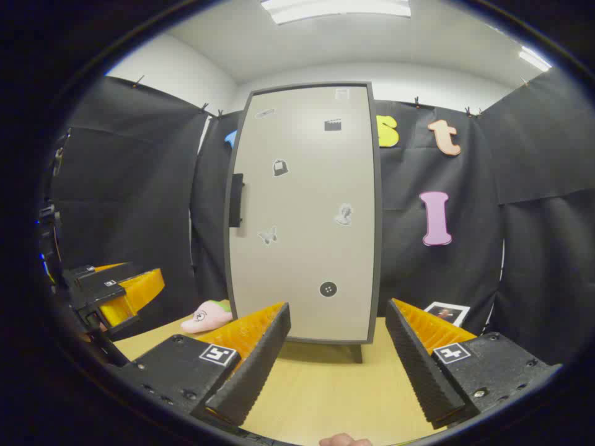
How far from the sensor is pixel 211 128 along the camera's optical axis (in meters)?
1.299

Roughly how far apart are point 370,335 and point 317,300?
0.182m

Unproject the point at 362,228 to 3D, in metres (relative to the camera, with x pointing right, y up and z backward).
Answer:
(0.147, -0.013, -0.427)

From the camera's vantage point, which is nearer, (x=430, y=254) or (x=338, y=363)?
(x=338, y=363)

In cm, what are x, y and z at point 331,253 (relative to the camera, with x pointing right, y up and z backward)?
(7.8, -8.0, -44.2)

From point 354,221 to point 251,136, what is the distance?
390 millimetres

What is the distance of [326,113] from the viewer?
46.8cm

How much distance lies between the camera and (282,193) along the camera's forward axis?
0.476 metres

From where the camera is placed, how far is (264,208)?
0.485 metres

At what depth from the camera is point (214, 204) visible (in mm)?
1145

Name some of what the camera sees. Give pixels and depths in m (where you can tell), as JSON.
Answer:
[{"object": "door handle", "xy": [236, 200], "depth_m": 0.470}, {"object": "pink soft toy", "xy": [206, 316], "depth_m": 0.655}, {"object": "table", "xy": [332, 396]}, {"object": "cabinet door", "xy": [304, 211], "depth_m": 0.462}]

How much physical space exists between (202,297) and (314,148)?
1.238 metres

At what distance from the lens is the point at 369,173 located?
43.0 centimetres

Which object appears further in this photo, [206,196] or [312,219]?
[206,196]

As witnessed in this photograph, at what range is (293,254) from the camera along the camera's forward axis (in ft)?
1.522

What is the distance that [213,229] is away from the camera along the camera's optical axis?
1119 mm

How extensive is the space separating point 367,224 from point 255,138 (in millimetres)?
400

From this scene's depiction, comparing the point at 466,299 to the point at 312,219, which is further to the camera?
the point at 466,299
